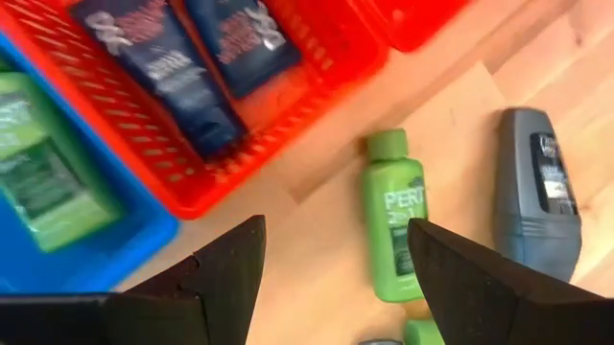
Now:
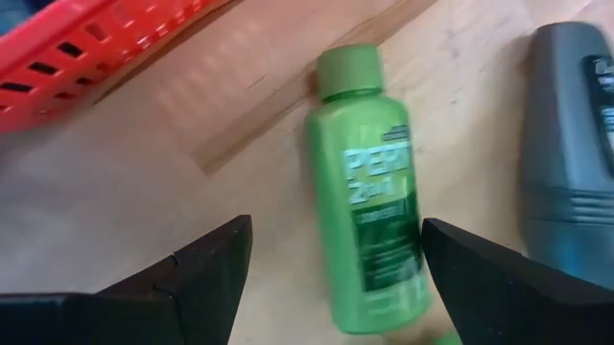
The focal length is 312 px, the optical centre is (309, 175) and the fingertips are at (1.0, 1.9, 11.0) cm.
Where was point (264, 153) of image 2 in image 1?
[332, 190]
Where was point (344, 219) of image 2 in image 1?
[383, 233]
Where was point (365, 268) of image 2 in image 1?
[396, 262]
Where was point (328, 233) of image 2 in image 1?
[373, 241]
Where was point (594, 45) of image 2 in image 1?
[538, 126]
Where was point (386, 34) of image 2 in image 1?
[408, 113]
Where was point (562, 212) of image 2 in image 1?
[516, 230]
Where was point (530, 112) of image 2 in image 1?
[500, 164]
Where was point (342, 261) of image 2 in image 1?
[380, 257]
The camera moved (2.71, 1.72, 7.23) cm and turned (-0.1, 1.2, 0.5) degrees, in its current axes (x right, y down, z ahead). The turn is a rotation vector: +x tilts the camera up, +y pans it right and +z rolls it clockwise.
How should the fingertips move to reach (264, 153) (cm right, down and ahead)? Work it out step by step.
Match in image 1: (332, 190)
Lens distortion: small
With the camera's turn undone = (332, 190) rotated by (0.1, -1.2, -0.5) degrees = (326, 189)
Parallax in x = 326 − 264 = 62 px
Pixels from centre = 326 − 309 = 17 px
Depth = (focal length × move right − pixels from centre × move ahead) / parallax = (312 × 2.71 − 17 × 7.23) / 62 = (845.52 − 122.91) / 62 = 722.61 / 62 = 11.7 cm
Right of the camera = (x − centre x) × depth / focal length = (264 − 309) × 11.7 / 312 = -1.7 cm
Down from the camera = (y − centre y) × depth / focal length = (153 − 175) × 11.7 / 312 = -0.8 cm
Offset = (right, down, depth) − fingertips = (-1.7, -0.8, 11.7) − (1.0, 1.9, 11.0) = (-2.7, -2.7, 0.7) cm
Between the fingers? no
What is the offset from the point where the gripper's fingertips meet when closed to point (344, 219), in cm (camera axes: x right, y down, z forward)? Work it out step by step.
Match in image 1: (383, 233)
Lens distortion: small
With the camera's turn undone = (383, 233) rotated by (0.1, -1.2, -0.5) degrees = (377, 232)
Parallax in x = 377 − 344 = 33 px
Pixels from centre = 377 − 309 = 68 px
Depth = (focal length × move right − pixels from centre × move ahead) / parallax = (312 × 2.71 − 68 × 7.23) / 33 = (845.52 − 491.64) / 33 = 353.88 / 33 = 10.7 cm
Right of the camera = (x − centre x) × depth / focal length = (344 − 309) × 10.7 / 312 = 1.2 cm
Down from the camera = (y − centre y) × depth / focal length = (219 − 175) × 10.7 / 312 = 1.5 cm
Offset = (right, down, depth) − fingertips = (1.2, 1.5, 10.7) − (1.0, 1.9, 11.0) = (0.2, -0.4, -0.3) cm
Between the fingers? yes
